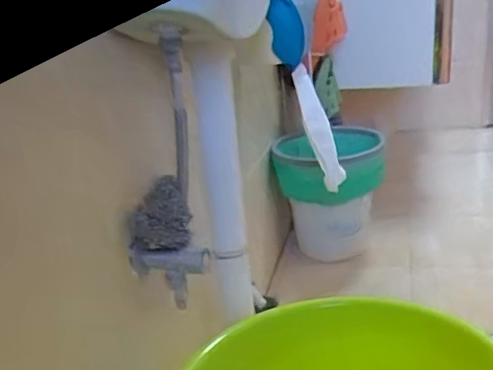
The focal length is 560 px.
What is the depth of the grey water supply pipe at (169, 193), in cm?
61.3
